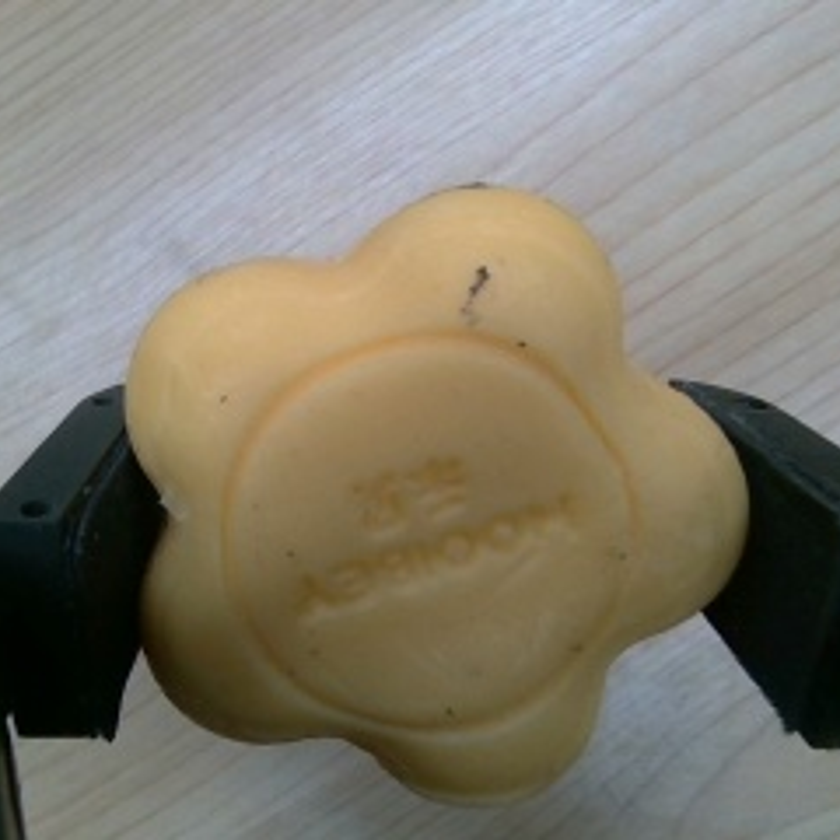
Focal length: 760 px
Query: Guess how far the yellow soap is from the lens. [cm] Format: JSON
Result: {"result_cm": 6.2}
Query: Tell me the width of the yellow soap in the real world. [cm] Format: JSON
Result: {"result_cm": 5.5}
